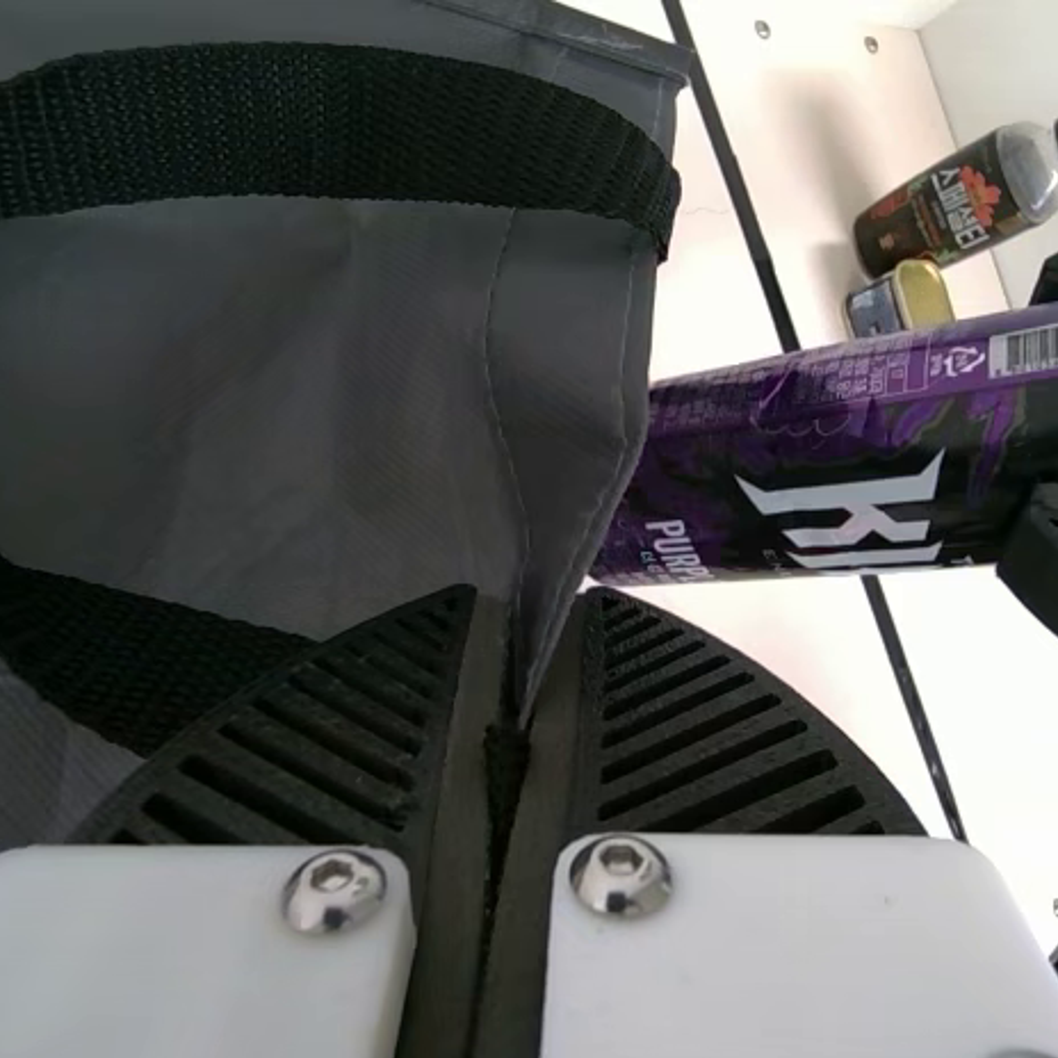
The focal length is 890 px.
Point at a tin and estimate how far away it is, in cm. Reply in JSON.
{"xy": [904, 299], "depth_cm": 57.9}
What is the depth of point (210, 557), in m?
0.217
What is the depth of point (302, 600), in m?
0.219
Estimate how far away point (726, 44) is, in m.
0.598
